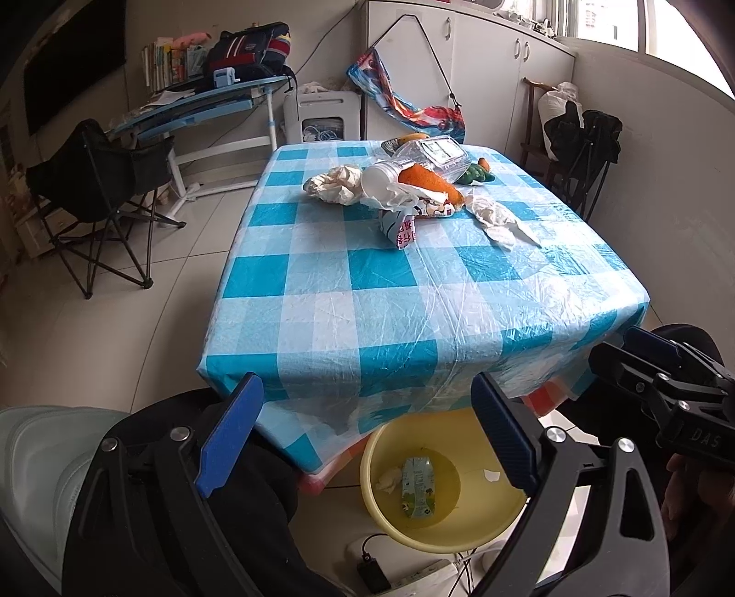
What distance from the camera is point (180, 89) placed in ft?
2.878

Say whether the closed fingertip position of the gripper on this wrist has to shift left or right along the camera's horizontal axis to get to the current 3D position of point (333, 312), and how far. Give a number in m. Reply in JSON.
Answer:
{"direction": "left", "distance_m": 0.024}

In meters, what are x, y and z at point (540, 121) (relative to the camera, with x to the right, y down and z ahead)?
(0.913, -0.922, 1.046)

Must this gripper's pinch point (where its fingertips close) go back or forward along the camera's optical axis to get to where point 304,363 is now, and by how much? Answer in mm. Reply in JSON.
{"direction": "forward", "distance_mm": 51}

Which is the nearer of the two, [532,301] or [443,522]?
[532,301]

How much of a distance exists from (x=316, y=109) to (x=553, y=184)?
1.226m

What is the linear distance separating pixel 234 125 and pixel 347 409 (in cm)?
155.9

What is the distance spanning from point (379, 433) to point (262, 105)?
151.3 centimetres

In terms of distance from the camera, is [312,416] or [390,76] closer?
[312,416]

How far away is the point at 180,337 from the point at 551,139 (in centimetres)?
162.4

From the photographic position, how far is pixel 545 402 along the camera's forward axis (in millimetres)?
370

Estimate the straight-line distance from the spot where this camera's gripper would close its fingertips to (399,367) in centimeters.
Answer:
6.4

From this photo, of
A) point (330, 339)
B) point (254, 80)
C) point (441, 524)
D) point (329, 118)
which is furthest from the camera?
point (329, 118)

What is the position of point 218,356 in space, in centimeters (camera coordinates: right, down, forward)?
(-10.4, 4.1, 17.9)

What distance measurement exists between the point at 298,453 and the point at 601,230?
1562 millimetres

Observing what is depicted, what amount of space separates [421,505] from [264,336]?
0.436 metres

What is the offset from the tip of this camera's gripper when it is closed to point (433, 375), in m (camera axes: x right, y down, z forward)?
(0.051, 0.023, 0.072)

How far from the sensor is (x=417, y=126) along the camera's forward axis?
44.29 inches

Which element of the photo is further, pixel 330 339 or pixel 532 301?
pixel 532 301

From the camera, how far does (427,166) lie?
0.262 m

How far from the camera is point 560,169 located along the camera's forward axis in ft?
3.232

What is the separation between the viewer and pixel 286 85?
3.210 feet

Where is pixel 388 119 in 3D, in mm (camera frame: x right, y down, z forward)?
(109, -839, 1136)

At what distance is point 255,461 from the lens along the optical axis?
205 mm

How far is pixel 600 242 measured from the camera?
0.297m

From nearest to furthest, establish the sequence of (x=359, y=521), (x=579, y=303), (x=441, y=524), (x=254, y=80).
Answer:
(x=579, y=303), (x=441, y=524), (x=359, y=521), (x=254, y=80)

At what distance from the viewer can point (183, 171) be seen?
1311 millimetres
